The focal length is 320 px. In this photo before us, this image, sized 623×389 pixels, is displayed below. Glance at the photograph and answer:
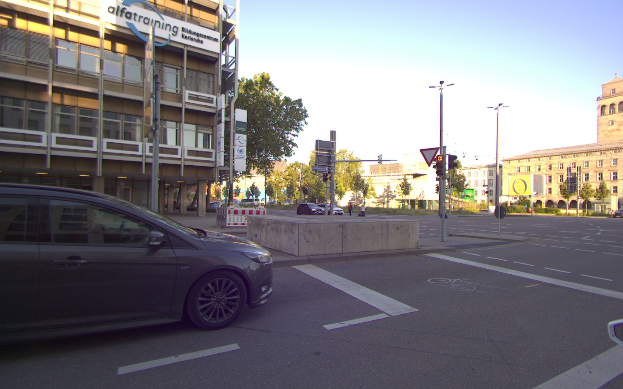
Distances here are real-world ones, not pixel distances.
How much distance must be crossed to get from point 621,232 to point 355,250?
16472 mm

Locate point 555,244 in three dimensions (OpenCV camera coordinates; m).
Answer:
(8.62, 1.63, 11.42)

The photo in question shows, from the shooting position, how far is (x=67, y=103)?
20.4 m

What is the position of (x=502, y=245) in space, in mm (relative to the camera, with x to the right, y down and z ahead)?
(6302, 1568, 10689)

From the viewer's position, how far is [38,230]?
2815 mm

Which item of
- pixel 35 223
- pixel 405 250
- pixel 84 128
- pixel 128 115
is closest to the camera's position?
pixel 35 223

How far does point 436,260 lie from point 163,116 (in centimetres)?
2222

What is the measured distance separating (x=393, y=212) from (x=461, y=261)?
3309 centimetres

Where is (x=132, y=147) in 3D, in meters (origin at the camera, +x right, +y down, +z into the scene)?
(-12.69, -3.31, 22.36)

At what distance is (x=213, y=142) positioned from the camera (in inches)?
1005

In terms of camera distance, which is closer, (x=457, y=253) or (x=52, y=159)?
(x=457, y=253)

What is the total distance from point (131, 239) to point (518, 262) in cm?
847

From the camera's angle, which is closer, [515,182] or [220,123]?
[220,123]

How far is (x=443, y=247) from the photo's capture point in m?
9.31

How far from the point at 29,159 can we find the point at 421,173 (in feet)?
243

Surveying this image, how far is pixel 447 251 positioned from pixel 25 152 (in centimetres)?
2378

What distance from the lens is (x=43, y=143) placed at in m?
18.9

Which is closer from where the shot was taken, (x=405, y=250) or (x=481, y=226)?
(x=405, y=250)

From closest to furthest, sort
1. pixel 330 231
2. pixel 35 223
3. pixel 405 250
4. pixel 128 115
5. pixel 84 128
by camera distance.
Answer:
pixel 35 223, pixel 330 231, pixel 405 250, pixel 128 115, pixel 84 128

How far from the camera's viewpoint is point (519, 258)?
8514 millimetres

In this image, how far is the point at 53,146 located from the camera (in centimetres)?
1996

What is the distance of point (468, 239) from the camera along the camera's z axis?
41.6 feet

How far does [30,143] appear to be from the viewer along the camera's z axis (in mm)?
18802
